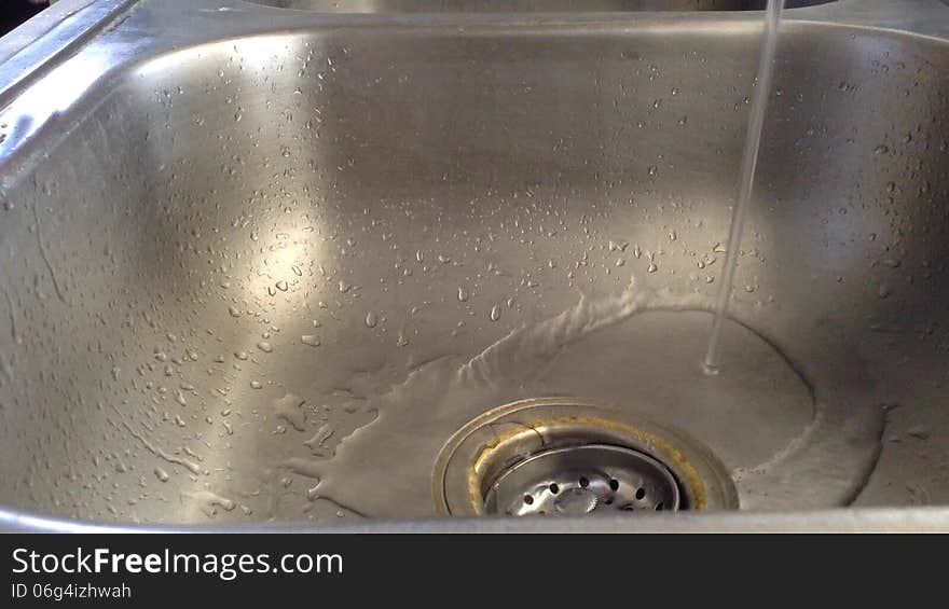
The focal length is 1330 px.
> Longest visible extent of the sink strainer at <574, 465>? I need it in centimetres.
10.9
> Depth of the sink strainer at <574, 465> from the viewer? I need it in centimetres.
50.9
